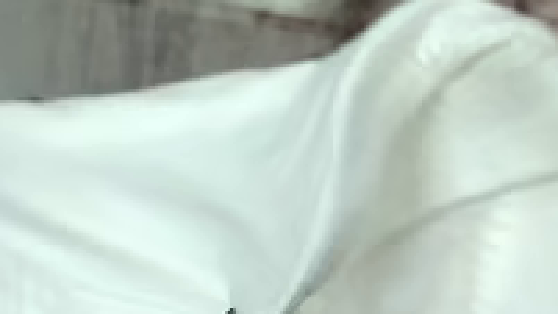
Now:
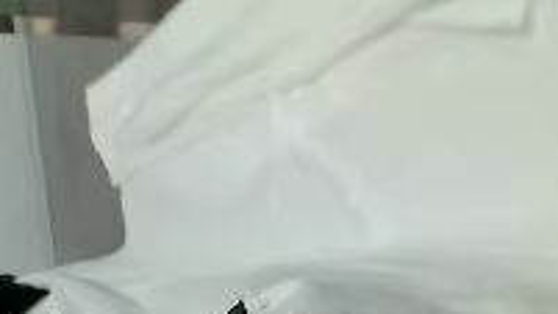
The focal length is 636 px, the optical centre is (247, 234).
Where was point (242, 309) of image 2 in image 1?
on the gripper
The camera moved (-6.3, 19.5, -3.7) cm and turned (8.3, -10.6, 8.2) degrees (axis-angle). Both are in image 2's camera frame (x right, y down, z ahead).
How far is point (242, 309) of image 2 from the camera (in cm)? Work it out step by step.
Same point in image 1: it moves with the camera, so can't triangulate
Estimated depth ~ 18.9 cm
